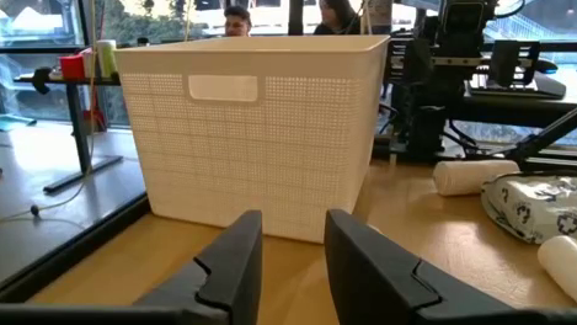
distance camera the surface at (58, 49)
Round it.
About 352 cm.
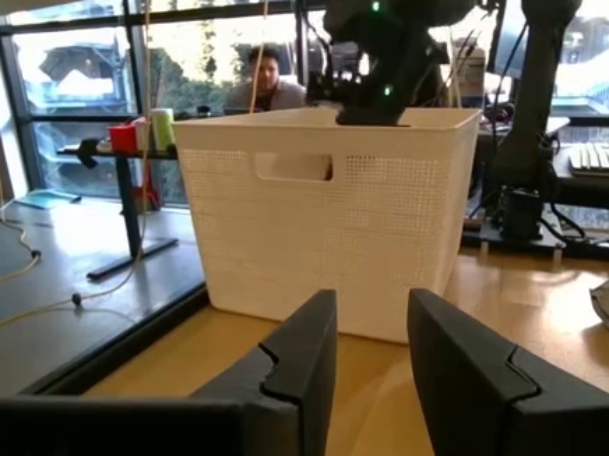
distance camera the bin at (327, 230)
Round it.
About 42 cm.
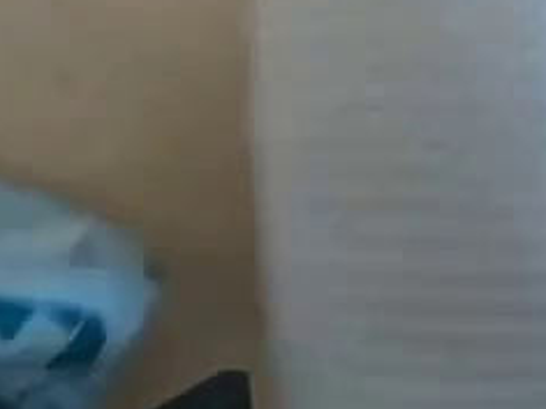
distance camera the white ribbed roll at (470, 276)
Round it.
About 9 cm.
